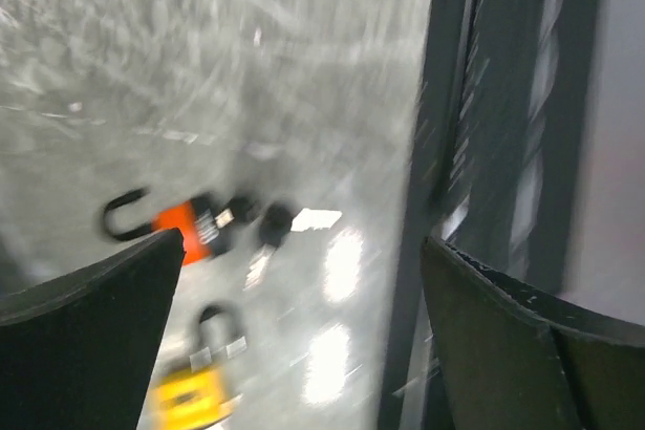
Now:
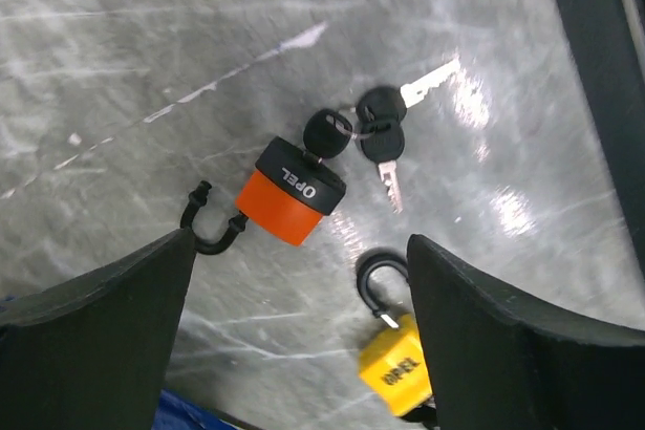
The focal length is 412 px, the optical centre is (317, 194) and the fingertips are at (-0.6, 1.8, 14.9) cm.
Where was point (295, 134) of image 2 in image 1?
[224, 196]
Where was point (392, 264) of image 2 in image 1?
[231, 319]
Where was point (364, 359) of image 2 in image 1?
[164, 379]
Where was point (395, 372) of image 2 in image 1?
[181, 399]
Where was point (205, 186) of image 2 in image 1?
[142, 191]
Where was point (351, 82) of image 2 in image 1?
[275, 190]
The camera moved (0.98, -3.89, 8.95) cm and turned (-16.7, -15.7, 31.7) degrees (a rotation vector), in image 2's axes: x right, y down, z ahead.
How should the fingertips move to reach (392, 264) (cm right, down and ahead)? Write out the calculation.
Match in image 1: (231, 319)
Lens distortion: small
Without the rotation = (231, 319) rotated by (16.7, 15.7, -31.7) degrees = (384, 195)
Disparity in y = 195 - 264 = -69 px
Pixels from centre = 195 - 194 = 1 px
Depth = (focal length × move down - pixels from centre × move ahead) / disparity = (412 × (-3.89) - 1 × 8.95) / (-69) = (-1602.68 - 8.95) / (-69) = -1611.63 / (-69) = 23.4 cm
Right of the camera = (x - centre x) × depth / focal length = (392 - 317) × 23.4 / 412 = 4.3 cm
Down from the camera = (y - centre y) × depth / focal length = (264 - 194) × 23.4 / 412 = 4.0 cm
From the fingertips = (right, down, depth) - fingertips = (4.3, 4.0, 23.4) - (-0.6, 1.8, 14.9) = (4.9, 2.2, 8.5) cm
Would closing now pinch that exact spot? no
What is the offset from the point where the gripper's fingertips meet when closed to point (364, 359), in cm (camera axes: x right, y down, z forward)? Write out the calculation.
Match in image 1: (164, 379)
Lens distortion: small
Without the rotation = (164, 379) rotated by (16.7, 15.7, -31.7) degrees = (360, 266)
Disparity in y = 266 - 359 = -93 px
Pixels from centre = 266 - 194 = 72 px
Depth = (focal length × move down - pixels from centre × move ahead) / disparity = (412 × (-3.89) - 72 × 8.95) / (-93) = (-1602.68 - 644.4) / (-93) = -2247.08 / (-93) = 24.2 cm
Right of the camera = (x - centre x) × depth / focal length = (364 - 317) × 24.2 / 412 = 2.8 cm
Down from the camera = (y - centre y) × depth / focal length = (359 - 194) × 24.2 / 412 = 9.7 cm
From the fingertips = (right, down, depth) - fingertips = (2.8, 9.7, 24.2) - (-0.6, 1.8, 14.9) = (3.4, 7.9, 9.3) cm
Would closing now pinch that exact spot? no
